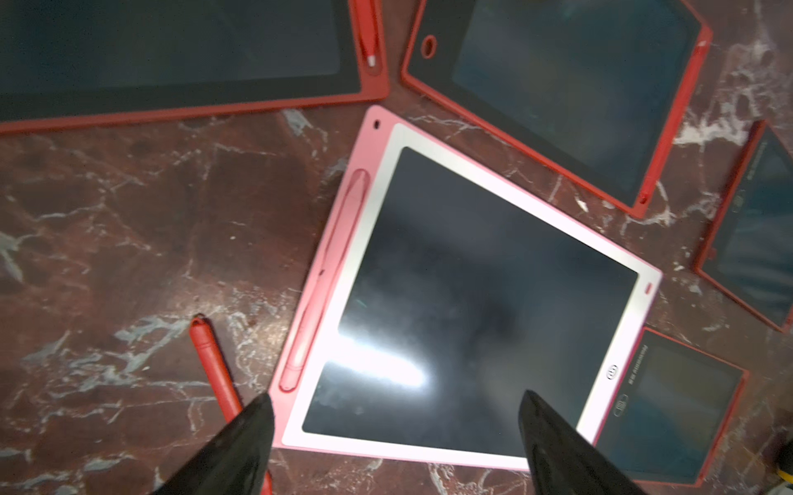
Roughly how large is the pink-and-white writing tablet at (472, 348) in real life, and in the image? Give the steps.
True size ~ 18.9 cm
Edges: (432, 461), (529, 193)
Size in pixels = sqrt((529 - 432)**2 + (461 - 193)**2) = 285 px
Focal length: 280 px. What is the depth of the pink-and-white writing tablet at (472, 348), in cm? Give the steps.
Depth = focal length * true size / size in pixels = 280 * 18.9 / 285 = 18.6 cm
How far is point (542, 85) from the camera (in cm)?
17.7
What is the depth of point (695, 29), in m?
0.21
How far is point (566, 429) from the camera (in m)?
0.07
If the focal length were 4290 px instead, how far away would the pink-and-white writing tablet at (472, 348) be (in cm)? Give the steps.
Depth = focal length * true size / size in pixels = 4290 * 18.9 / 285 = 284.5 cm
